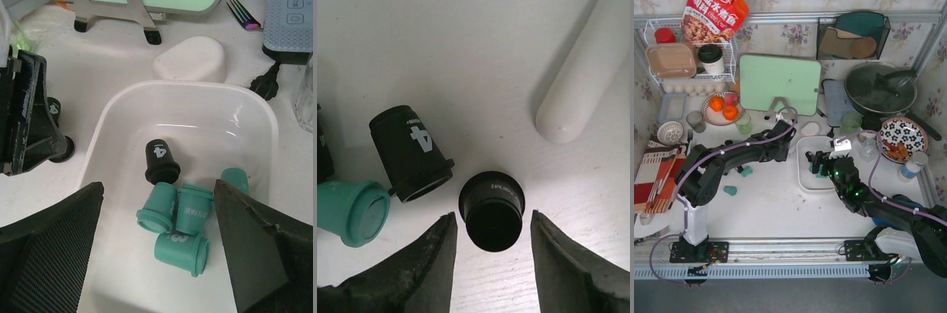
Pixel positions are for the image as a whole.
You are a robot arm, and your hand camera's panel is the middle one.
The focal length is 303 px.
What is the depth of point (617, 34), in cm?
14.0
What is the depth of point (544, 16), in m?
0.148
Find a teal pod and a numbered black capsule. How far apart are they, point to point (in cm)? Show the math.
Teal pod: at (346, 210), depth ~ 14.6 cm
Numbered black capsule: at (411, 152), depth ~ 14.2 cm
Difference across the image ~ 4.3 cm
Depth difference = 14.6 - 14.2 = 0.4 cm
Total distance = sqrt(difference across the image**2 + depth difference**2) = sqrt(4.3**2 + 0.4**2) = 4.3 cm
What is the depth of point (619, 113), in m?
0.155
